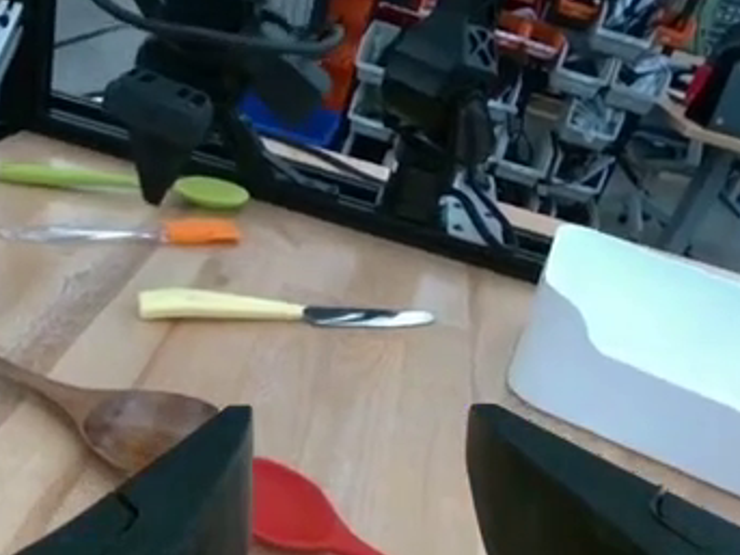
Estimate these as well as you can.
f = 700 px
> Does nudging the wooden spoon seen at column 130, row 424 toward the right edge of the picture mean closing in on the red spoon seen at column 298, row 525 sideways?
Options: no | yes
yes
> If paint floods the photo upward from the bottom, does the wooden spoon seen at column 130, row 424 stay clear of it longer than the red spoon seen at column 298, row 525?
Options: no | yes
yes
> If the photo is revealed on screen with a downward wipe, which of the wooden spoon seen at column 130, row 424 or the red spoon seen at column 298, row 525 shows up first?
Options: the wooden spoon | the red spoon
the wooden spoon
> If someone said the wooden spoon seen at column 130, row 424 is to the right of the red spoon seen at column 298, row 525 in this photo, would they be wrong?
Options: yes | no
yes
